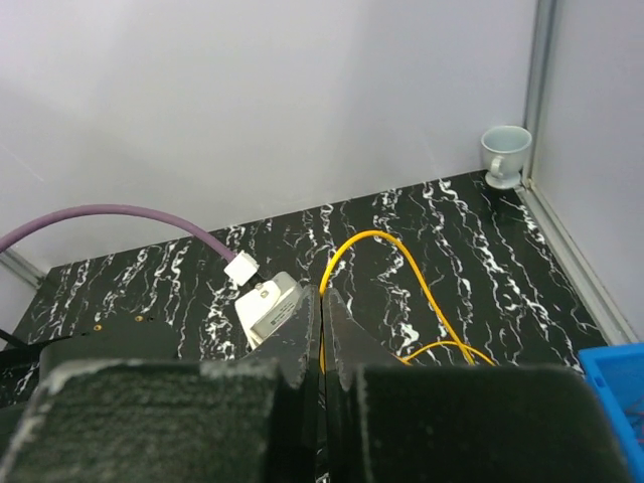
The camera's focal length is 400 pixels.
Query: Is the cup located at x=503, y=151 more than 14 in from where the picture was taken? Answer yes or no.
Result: Yes.
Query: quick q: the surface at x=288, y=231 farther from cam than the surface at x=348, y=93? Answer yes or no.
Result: Yes.
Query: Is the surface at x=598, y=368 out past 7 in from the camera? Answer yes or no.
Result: Yes.
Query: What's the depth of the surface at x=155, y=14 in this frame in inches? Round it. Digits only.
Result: 23
